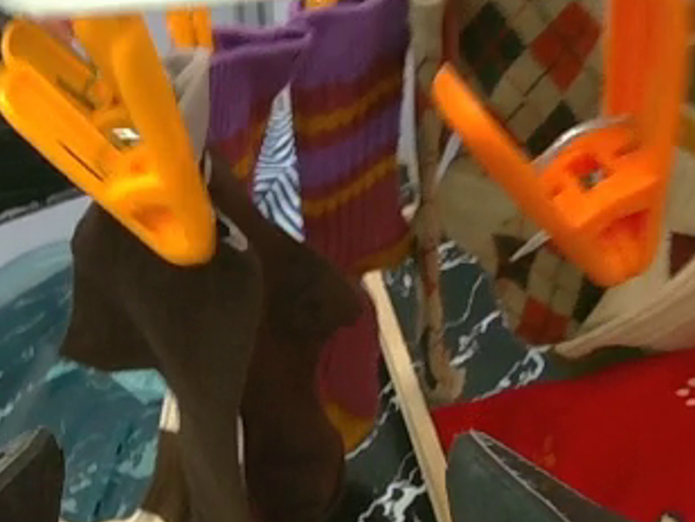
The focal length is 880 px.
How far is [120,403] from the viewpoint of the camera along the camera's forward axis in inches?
25.98

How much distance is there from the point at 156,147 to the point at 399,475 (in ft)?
1.558

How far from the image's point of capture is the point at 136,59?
164 millimetres

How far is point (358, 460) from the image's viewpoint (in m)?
0.622

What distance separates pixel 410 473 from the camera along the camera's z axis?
613mm

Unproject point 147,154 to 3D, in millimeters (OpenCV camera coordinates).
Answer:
(-40, -21, 176)

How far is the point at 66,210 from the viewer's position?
84.6cm

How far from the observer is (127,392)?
2.194 feet

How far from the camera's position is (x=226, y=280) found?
278mm

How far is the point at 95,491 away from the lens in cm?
60.0

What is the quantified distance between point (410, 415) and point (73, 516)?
247 millimetres

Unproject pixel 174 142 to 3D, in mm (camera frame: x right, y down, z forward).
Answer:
(-35, -23, 176)

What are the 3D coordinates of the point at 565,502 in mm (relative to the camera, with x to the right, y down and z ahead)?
(26, 29, 107)

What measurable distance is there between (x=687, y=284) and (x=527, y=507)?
406mm

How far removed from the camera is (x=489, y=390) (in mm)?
672
